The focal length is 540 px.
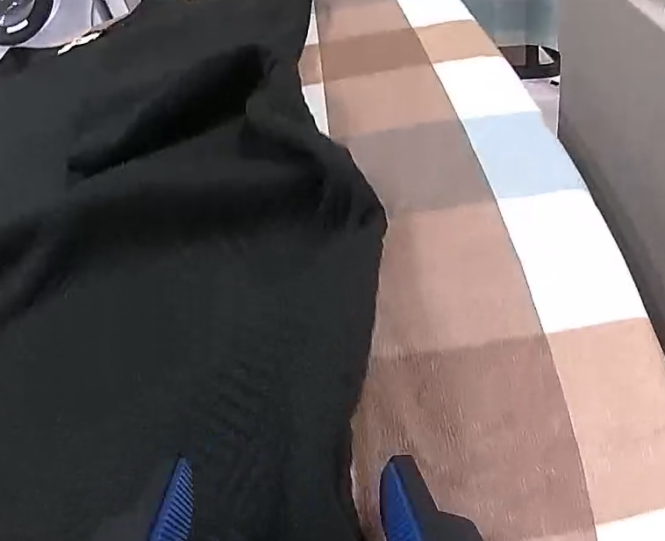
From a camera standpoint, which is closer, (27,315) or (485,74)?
(27,315)

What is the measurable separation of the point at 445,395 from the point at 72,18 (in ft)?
7.671

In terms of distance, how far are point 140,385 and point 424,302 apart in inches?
4.46

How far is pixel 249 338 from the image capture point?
199mm

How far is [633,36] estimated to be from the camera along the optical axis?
250 mm

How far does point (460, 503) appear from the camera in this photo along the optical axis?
149 mm

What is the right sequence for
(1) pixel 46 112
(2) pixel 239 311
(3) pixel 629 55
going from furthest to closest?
(1) pixel 46 112 > (3) pixel 629 55 > (2) pixel 239 311

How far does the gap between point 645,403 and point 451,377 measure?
0.231ft

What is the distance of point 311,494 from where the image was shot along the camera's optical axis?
0.150 meters

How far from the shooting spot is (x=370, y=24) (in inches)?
15.59

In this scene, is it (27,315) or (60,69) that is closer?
(27,315)

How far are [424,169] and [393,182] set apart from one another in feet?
0.058

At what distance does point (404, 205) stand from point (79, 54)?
0.430 meters

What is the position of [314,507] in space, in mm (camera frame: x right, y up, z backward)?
(-5, -69, -147)

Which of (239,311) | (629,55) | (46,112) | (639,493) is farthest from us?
(46,112)

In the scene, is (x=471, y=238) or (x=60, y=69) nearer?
(x=471, y=238)

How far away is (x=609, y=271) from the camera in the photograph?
0.197 m

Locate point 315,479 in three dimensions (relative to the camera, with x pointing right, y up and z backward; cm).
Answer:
(-0.5, -6.2, -15.3)

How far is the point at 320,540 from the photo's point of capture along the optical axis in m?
0.140

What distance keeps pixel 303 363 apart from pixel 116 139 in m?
0.194

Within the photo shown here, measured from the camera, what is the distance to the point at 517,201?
0.759 feet

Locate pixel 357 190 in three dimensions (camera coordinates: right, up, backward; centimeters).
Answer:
(1.1, 3.3, -22.2)

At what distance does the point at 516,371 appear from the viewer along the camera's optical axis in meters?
0.176
